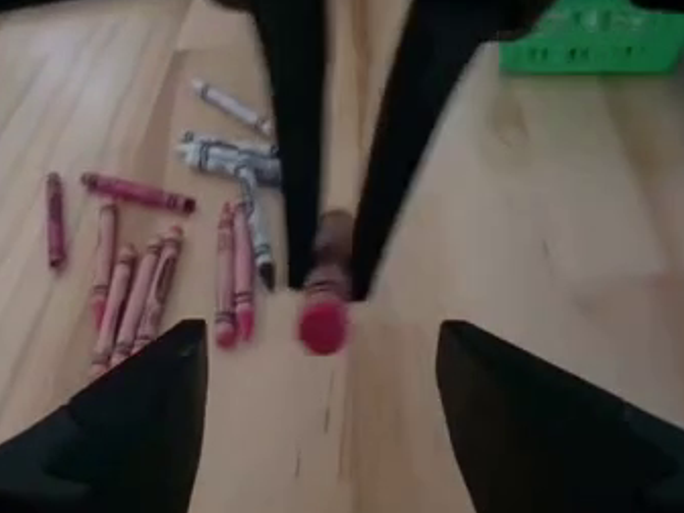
<question>Exercise: find the lateral displacement from the fingertips to the silver-grey crayon at column 263, row 257.</question>
<answer>left: 1.6 cm</answer>
<question>Along the approach vector, what's the offset from the TCP to the silver-grey crayon at column 263, row 257?</question>
<answer>20.3 cm</answer>
